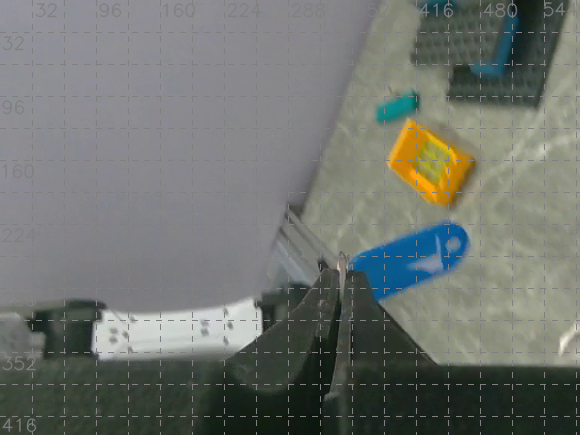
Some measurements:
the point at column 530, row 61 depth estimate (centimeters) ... 46.3
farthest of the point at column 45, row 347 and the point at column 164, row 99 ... point at column 164, row 99
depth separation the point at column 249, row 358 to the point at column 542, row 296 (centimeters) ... 34.3
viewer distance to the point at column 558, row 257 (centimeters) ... 41.5
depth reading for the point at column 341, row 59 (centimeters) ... 79.2
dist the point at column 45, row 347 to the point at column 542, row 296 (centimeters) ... 52.1
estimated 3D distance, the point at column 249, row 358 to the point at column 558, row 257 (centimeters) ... 42.1
